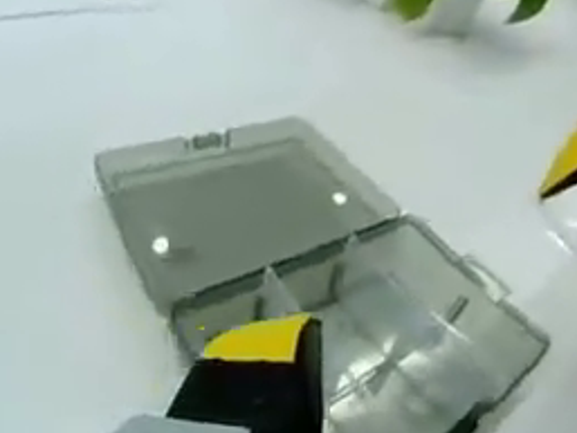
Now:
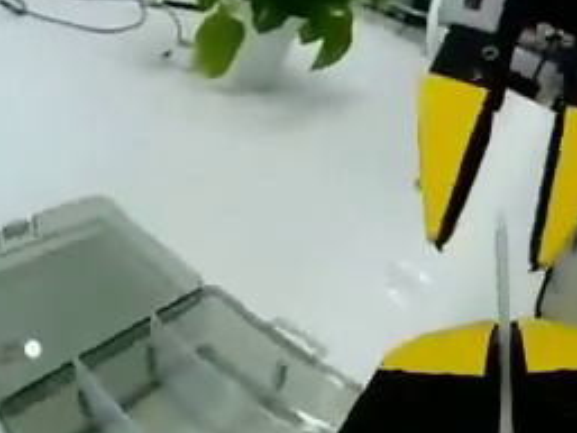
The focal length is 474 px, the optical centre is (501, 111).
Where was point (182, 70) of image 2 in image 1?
[376, 9]
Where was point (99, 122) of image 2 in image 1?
[292, 49]
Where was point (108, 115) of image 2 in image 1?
[301, 44]
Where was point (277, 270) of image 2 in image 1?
[462, 209]
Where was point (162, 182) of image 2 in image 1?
[355, 113]
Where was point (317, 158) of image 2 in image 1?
[505, 108]
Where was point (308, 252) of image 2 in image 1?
[493, 196]
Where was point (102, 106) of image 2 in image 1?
[294, 35]
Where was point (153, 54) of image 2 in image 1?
out of view
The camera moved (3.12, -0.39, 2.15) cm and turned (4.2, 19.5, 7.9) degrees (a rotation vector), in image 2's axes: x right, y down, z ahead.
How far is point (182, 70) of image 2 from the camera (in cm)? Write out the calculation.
In image 1: (376, 9)
Lens distortion: too large to triangulate
Depth ≈ 57.0 cm
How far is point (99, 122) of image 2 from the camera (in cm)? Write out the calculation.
In image 1: (292, 49)
Lens distortion: too large to triangulate
Depth ≈ 34.8 cm
